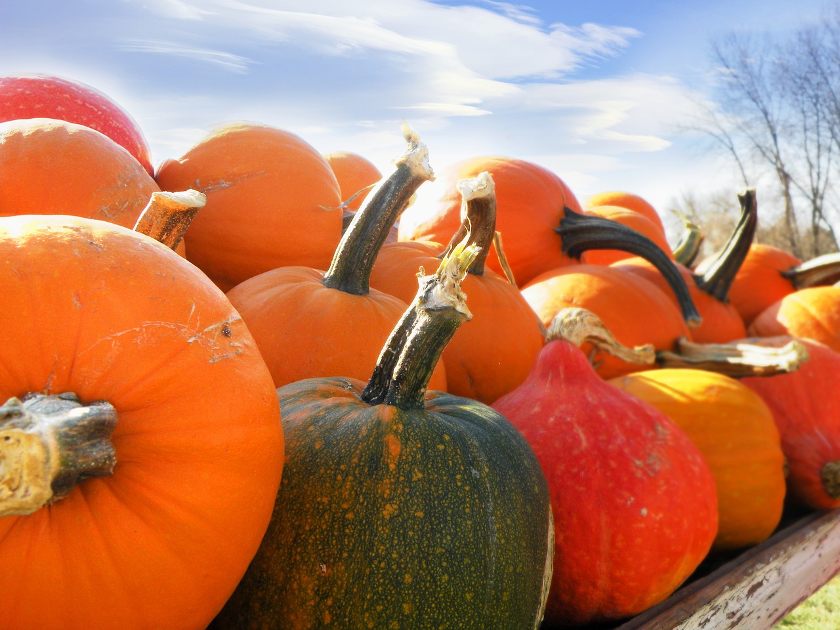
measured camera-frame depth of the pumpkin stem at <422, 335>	0.64 m
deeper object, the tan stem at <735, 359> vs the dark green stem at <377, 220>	the tan stem
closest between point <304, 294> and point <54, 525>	point <54, 525>
